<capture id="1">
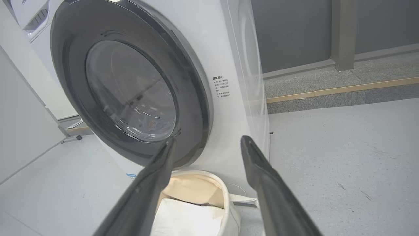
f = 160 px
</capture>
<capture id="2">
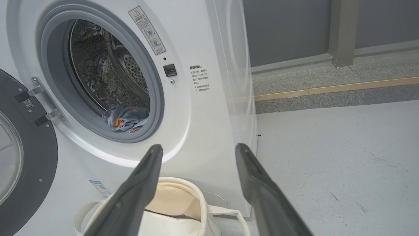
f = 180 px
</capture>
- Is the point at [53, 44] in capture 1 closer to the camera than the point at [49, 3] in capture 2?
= nope
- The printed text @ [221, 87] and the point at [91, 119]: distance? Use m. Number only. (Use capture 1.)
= 0.462
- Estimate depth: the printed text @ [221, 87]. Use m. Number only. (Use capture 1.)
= 0.351
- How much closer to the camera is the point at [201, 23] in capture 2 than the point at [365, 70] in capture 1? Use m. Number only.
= 0.634
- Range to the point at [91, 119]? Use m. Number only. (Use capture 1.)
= 0.533
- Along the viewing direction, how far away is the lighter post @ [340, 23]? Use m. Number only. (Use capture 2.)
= 0.968
